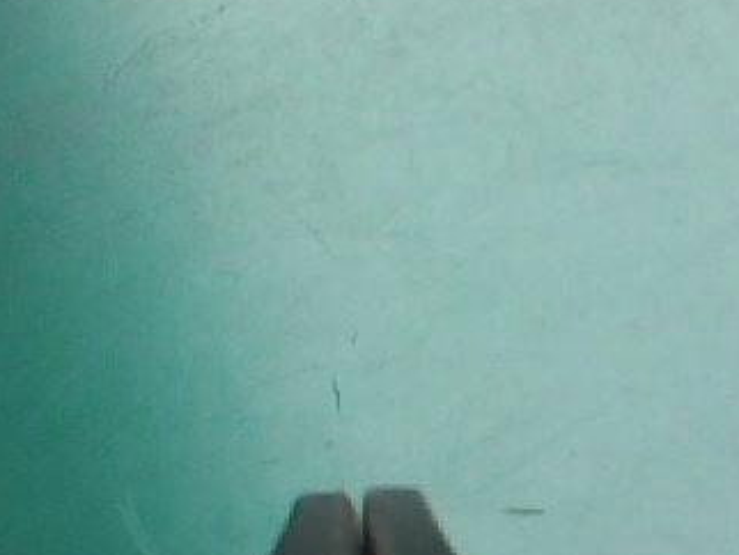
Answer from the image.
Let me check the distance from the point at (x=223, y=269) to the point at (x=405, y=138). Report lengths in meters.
0.061 m
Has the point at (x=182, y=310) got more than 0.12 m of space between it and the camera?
yes
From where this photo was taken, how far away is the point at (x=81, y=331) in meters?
0.281 m
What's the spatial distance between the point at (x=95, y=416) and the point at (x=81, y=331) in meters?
0.023 m
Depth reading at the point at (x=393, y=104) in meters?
0.311 m
